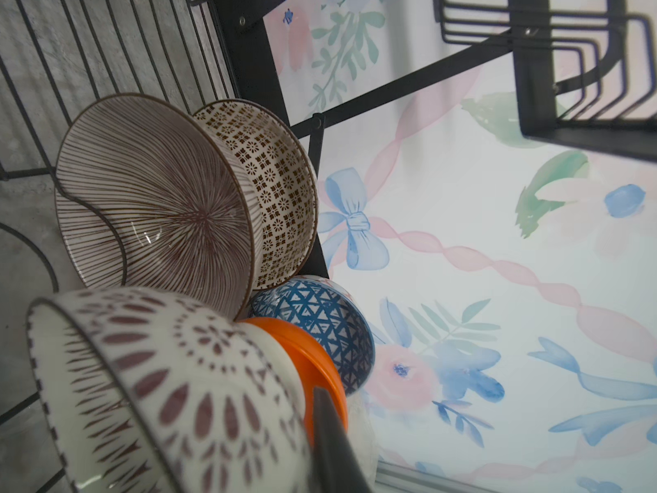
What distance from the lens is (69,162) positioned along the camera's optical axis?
119 mm

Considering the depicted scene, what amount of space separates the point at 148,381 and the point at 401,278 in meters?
0.39

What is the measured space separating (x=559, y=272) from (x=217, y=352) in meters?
0.40

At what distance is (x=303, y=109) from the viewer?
0.34m

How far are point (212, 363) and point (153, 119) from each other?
0.11 meters

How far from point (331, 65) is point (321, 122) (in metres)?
0.13

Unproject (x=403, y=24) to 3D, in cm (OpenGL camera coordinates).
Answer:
(7.1, 20.6, -28.5)

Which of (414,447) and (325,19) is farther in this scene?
(414,447)

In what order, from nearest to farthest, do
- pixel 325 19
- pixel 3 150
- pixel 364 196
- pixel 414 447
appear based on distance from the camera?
1. pixel 3 150
2. pixel 325 19
3. pixel 364 196
4. pixel 414 447

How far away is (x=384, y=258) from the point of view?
0.40 meters

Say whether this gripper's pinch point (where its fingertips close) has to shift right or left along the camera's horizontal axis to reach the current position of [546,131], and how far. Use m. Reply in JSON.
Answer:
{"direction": "right", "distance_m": 0.139}

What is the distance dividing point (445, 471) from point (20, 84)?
73.4 cm

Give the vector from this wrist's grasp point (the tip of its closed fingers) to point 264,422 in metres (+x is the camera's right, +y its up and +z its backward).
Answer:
(0.002, 0.017, 0.039)

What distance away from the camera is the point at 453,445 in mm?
512

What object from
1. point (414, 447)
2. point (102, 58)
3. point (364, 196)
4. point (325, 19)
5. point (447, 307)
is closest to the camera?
point (102, 58)

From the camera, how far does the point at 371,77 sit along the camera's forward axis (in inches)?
12.29

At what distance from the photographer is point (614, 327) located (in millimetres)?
356

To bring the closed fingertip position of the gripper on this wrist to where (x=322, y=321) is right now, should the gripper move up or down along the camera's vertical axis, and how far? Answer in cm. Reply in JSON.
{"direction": "down", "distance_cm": 2.3}

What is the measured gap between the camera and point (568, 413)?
0.42m

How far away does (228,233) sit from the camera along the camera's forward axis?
0.16m

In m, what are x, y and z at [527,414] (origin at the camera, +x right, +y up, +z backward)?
(0.280, -0.225, -0.440)

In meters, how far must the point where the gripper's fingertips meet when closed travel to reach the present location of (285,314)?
0.17

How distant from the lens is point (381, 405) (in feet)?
1.73

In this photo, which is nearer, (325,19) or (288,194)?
(288,194)

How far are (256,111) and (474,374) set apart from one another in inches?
17.84

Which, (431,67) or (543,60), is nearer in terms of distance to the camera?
(543,60)

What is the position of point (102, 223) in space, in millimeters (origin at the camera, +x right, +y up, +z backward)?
(-128, 12, -139)
